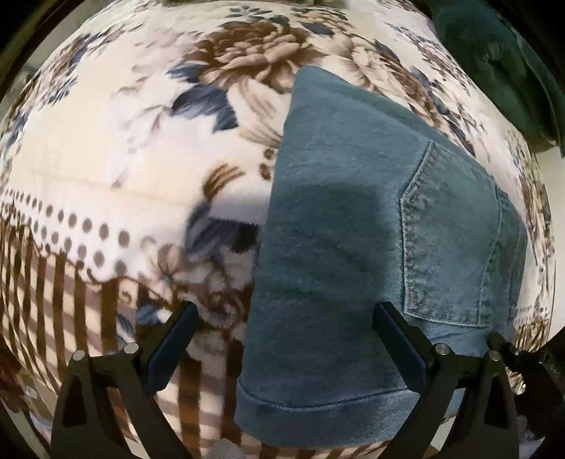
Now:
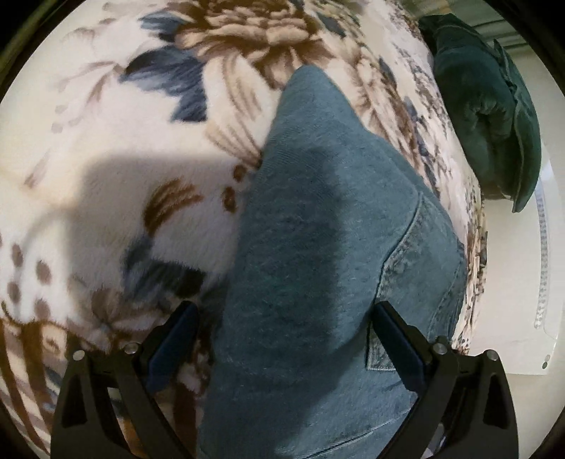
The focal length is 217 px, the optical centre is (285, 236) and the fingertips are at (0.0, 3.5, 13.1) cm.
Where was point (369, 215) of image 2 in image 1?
[364, 154]
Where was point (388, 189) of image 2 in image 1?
[385, 136]
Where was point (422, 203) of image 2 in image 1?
[432, 147]
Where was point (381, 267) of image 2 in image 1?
[397, 202]
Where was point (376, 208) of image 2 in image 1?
[371, 149]
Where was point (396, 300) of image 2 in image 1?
[430, 241]
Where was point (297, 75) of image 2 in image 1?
[297, 77]
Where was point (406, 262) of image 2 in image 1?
[425, 199]
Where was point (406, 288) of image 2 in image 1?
[436, 228]
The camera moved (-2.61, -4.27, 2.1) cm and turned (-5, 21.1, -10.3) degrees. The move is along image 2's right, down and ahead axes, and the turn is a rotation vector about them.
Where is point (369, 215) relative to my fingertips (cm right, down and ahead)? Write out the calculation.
In image 1: (364, 154)
Lens distortion: too large to triangulate
Depth: about 11.4 cm
Right of the camera: about 4.7 cm
Down from the camera: about -1.2 cm
From the fingertips = (right, down, depth) - fingertips = (4.7, -1.2, 11.4) - (0.0, 3.5, 13.1) = (4.7, -4.7, -1.7) cm
Between the fingers? no
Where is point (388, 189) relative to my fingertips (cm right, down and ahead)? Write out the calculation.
In image 1: (385, 136)
Lens distortion: too large to triangulate
Depth: about 12.4 cm
Right of the camera: about 6.6 cm
Down from the camera: about -3.0 cm
From the fingertips = (right, down, depth) - fingertips = (6.6, -3.0, 12.4) - (0.0, 3.5, 13.1) = (6.6, -6.5, -0.7) cm
Between the fingers? no
